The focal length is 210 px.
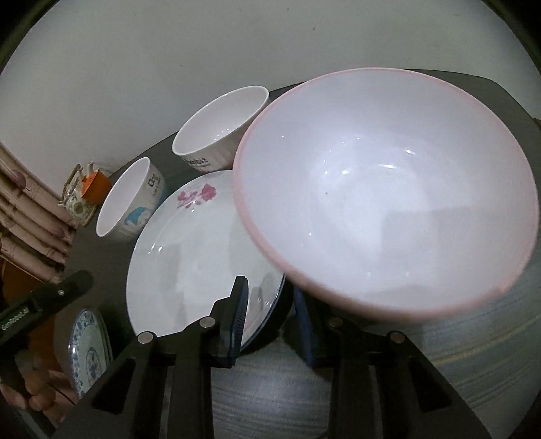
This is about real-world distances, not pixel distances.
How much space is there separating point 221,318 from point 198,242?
11.5cm

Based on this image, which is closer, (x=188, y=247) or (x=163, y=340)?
(x=163, y=340)

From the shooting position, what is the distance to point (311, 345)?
0.067 meters

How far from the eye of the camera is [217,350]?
66 millimetres

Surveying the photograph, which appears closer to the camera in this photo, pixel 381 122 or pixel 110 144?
pixel 381 122

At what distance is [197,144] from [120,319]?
0.772ft

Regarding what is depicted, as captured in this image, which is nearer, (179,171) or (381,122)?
(381,122)

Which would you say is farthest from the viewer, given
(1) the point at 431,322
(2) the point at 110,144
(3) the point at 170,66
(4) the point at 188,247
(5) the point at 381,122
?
(2) the point at 110,144

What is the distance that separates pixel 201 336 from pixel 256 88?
217 mm

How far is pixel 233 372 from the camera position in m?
0.123

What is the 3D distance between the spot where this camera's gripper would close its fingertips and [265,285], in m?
0.006

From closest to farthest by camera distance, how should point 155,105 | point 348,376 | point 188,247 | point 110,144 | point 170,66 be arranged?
point 348,376 < point 188,247 < point 170,66 < point 155,105 < point 110,144

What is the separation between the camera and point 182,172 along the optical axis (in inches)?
10.89

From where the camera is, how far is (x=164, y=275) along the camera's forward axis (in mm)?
182

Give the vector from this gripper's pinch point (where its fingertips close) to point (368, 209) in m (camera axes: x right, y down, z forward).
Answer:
(0.067, -0.050, 0.005)

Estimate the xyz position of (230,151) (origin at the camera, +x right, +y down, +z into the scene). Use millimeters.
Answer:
(-34, -67, 169)

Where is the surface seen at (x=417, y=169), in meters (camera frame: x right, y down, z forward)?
(0.106, -0.043, 0.118)

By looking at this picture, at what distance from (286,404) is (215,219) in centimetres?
16.0

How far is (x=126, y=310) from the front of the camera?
198 millimetres

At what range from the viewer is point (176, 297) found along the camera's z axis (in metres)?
0.168

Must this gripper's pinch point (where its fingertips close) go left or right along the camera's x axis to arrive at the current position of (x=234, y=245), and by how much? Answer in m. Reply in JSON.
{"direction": "left", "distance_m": 0.029}

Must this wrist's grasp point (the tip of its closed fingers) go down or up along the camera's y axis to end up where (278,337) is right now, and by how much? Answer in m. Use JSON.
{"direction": "down", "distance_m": 0.035}

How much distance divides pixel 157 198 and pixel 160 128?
26.6 cm

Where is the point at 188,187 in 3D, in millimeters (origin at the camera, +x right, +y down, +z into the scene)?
(-84, -44, 203)

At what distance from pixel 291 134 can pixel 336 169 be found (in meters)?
0.043

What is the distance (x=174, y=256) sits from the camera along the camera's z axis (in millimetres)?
188

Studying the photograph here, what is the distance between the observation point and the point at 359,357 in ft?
0.183
